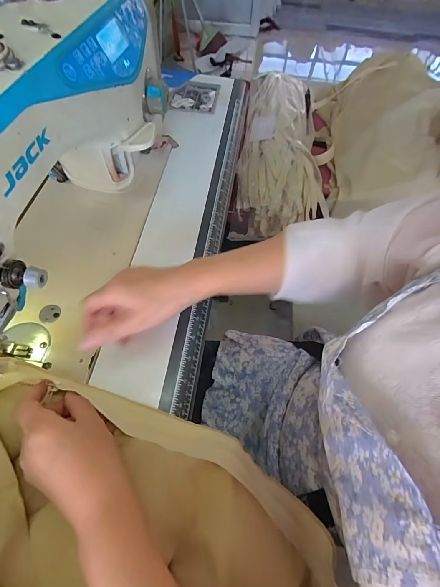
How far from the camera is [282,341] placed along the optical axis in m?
0.557

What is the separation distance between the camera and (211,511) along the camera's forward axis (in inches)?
10.66

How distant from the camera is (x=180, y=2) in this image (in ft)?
5.876

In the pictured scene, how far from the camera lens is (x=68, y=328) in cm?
36.7

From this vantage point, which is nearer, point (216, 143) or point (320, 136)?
point (216, 143)

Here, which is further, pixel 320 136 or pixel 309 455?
pixel 320 136

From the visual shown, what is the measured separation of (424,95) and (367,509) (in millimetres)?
1102

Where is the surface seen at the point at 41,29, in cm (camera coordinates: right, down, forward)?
(-16.2, -24.0, 26.3)

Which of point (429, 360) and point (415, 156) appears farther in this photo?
point (415, 156)

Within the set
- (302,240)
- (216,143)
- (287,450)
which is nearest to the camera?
(302,240)

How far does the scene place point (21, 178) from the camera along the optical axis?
0.247m

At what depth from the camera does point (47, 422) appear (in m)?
0.243

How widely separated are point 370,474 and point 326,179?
79.4 cm

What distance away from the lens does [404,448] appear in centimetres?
20.9

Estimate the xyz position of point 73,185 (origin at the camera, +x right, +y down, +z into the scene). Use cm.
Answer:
(-23.7, -17.5, 47.8)

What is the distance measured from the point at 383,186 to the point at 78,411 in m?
0.822

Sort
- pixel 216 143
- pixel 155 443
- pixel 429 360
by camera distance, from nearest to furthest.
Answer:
pixel 429 360 < pixel 155 443 < pixel 216 143

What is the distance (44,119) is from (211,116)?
0.412 metres

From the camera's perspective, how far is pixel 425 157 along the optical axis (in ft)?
2.495

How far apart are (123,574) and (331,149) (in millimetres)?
924

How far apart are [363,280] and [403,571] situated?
231 millimetres

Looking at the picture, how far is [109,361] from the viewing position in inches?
13.46

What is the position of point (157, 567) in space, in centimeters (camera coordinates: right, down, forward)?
(-4.2, 18.3, 21.1)
